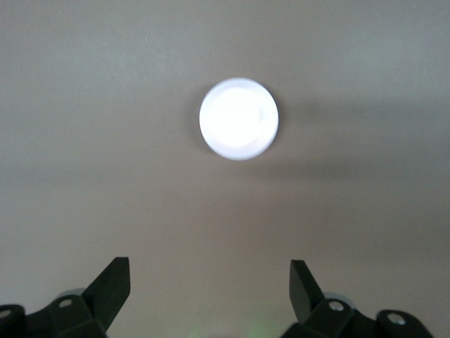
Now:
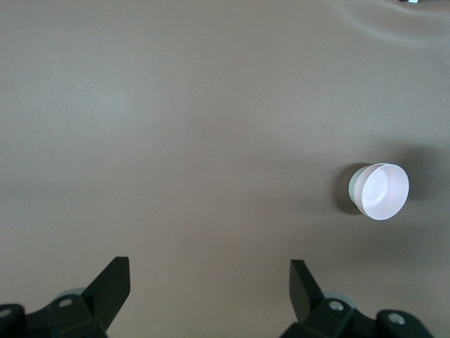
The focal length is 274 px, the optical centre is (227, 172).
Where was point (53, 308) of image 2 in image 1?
on the gripper
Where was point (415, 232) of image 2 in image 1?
out of view
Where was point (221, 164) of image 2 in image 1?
[333, 110]
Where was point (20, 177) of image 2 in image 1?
[93, 143]
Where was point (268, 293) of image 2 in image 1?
[384, 264]
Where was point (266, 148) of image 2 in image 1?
[393, 85]
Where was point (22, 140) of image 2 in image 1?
[90, 99]
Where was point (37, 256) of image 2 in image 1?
[122, 230]
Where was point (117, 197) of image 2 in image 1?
[204, 160]
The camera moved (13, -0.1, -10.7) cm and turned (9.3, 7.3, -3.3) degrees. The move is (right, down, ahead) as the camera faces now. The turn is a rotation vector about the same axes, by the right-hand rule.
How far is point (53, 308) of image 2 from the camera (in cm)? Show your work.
Match in image 1: it moves with the camera, so can't triangulate
Depth by eye ≈ 10.1 cm
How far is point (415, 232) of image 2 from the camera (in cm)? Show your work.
Match in image 1: out of view, so can't triangulate
Depth by eye ≈ 63.9 cm
